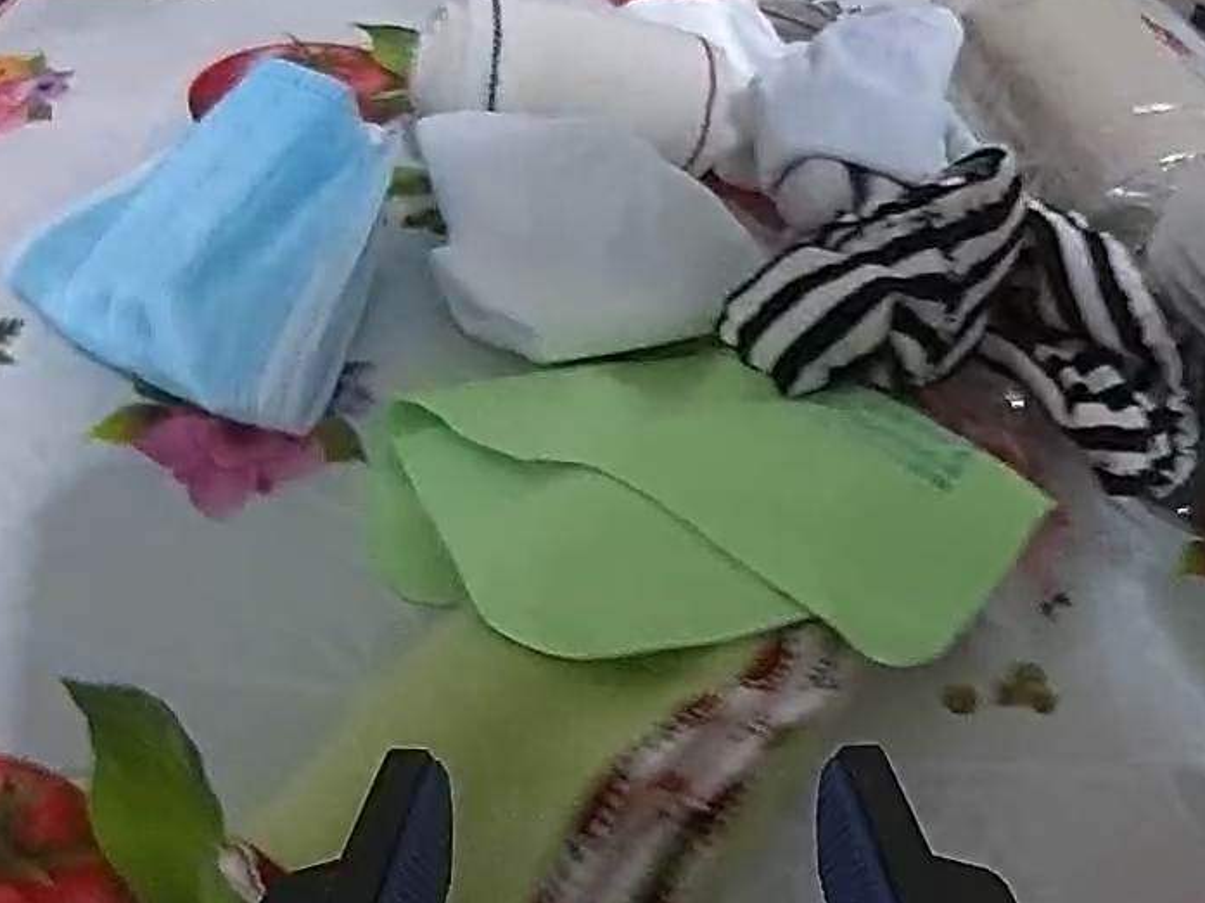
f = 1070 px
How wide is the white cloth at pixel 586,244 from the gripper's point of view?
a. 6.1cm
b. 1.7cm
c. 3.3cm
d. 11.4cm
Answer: a.
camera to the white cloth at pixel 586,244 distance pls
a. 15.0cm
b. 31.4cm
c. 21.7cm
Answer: c.
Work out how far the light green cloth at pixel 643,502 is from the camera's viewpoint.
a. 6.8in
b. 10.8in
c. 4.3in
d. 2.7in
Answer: a.
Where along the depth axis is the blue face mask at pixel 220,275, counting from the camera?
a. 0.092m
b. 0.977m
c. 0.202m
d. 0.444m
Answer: c.
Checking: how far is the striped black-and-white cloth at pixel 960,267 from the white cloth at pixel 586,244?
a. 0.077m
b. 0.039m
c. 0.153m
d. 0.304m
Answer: a.
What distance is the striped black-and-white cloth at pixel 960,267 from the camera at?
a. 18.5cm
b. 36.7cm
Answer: a.
